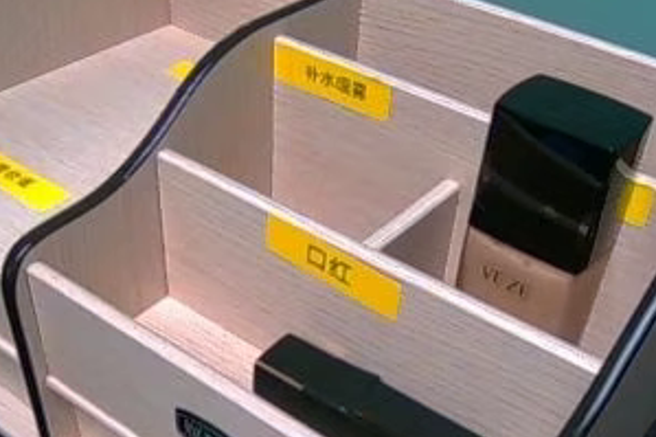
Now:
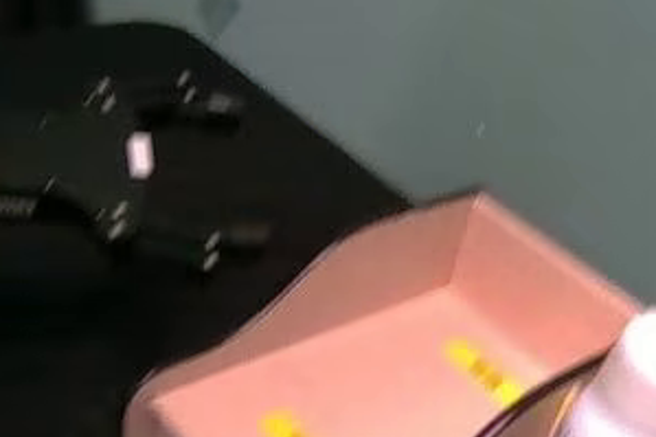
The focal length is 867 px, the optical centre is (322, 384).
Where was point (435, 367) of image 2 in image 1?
[158, 85]
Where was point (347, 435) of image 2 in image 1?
[62, 153]
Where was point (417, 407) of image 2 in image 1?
[141, 119]
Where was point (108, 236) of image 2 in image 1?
out of view
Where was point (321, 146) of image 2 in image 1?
out of view
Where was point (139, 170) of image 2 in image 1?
out of view
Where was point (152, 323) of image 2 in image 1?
out of view
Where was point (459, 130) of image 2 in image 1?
out of view
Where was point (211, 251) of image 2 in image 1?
out of view
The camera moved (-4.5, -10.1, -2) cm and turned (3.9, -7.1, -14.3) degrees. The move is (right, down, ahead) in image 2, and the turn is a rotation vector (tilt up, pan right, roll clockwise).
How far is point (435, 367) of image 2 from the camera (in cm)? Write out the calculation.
In image 1: (158, 85)
Lens distortion: small
Without the rotation = (158, 85) rotated by (-3.9, 7.1, 14.3) degrees = (337, 135)
Shift in y = 135 - 367 = -232 px
Pixels from centre = 135 - 384 = -249 px
Depth = (focal length * move down - pixels from centre * move ahead) / shift = (867 * (-10.1) - (-249) * (-2)) / (-232) = (-8756.7 - 498) / (-232) = -9254.7 / (-232) = 39.9 cm
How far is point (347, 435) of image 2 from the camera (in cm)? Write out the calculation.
In image 1: (62, 153)
Lens distortion: small
Without the rotation = (62, 153) rotated by (-3.9, 7.1, 14.3) degrees = (232, 178)
Shift in y = 178 - 435 = -257 px
Pixels from centre = 178 - 384 = -206 px
Depth = (focal length * move down - pixels from centre * move ahead) / shift = (867 * (-10.1) - (-206) * (-2)) / (-257) = (-8756.7 - 412) / (-257) = -9168.7 / (-257) = 35.7 cm
